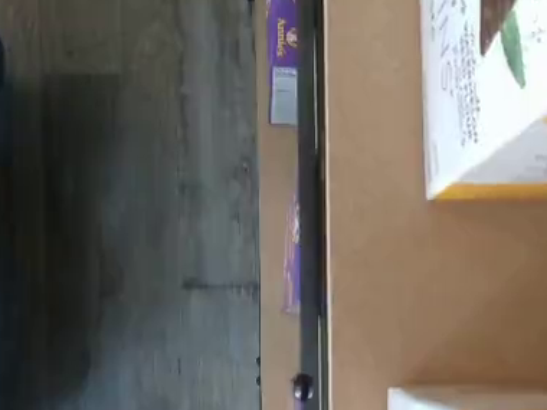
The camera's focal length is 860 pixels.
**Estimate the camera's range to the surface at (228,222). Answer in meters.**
Approx. 0.986 meters

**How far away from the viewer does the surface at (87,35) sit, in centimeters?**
Approx. 101.3 centimeters

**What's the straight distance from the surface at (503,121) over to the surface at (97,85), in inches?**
Approx. 34.2 inches

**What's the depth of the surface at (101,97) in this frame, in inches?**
Approx. 39.5 inches

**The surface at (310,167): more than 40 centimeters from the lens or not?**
No

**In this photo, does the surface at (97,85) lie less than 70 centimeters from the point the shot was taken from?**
No

